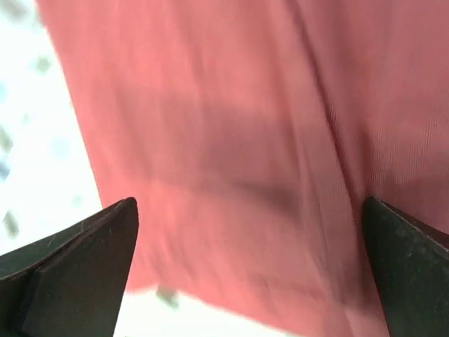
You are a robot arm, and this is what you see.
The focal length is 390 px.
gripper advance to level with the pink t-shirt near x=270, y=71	3.6 centimeters
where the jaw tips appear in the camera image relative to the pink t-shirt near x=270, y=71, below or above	below
